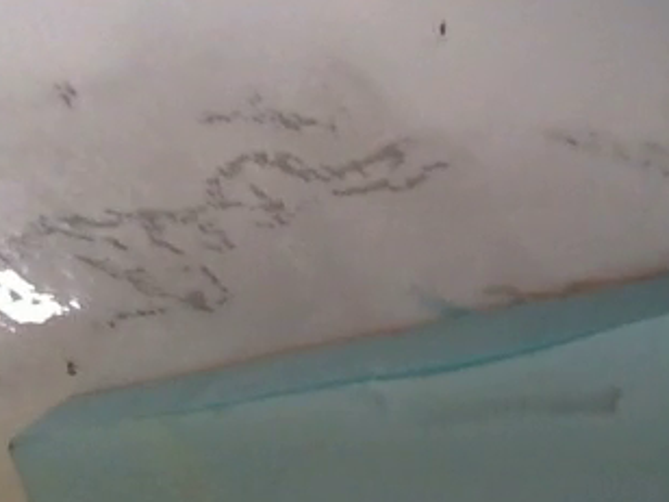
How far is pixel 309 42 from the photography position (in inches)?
3.13

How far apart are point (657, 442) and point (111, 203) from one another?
54 mm

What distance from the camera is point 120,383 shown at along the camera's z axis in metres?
0.087

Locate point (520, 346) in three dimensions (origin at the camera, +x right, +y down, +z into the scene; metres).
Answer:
(0.016, 0.008, 0.071)

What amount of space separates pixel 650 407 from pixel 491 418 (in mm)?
14

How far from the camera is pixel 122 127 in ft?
0.272

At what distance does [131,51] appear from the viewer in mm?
82

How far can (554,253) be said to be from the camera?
0.258 feet

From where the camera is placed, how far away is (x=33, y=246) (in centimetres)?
8.6

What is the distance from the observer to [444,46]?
0.255 ft

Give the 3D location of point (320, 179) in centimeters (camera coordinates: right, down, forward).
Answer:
(-0.1, -0.7, 8.1)

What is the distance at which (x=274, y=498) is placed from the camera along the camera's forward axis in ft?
0.243

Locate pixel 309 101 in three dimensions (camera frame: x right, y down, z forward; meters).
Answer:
(-0.002, -0.014, 0.080)

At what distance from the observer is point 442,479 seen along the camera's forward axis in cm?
7.2

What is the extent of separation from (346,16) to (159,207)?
0.025 meters

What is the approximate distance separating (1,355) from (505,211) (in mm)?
51

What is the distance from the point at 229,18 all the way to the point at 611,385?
4.7cm

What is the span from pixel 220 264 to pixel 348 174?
0.59 inches
